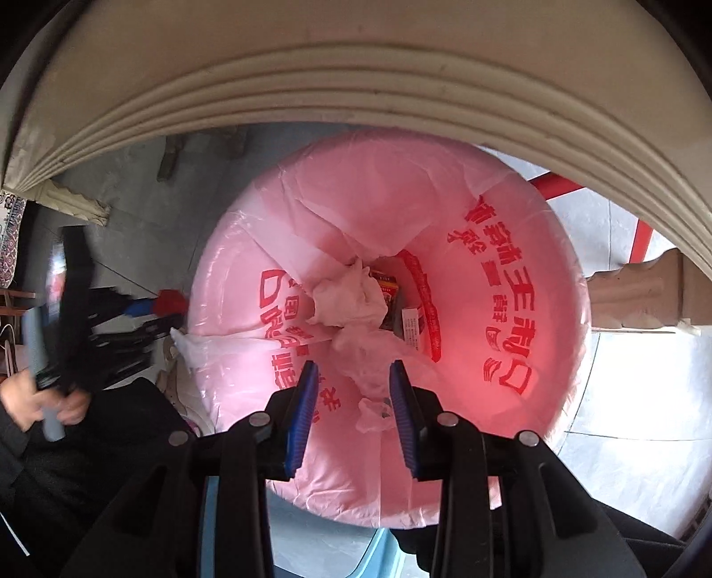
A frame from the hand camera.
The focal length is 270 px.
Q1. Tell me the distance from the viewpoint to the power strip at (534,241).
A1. No power strip in view.

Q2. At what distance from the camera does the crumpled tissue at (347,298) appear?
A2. 31 centimeters.

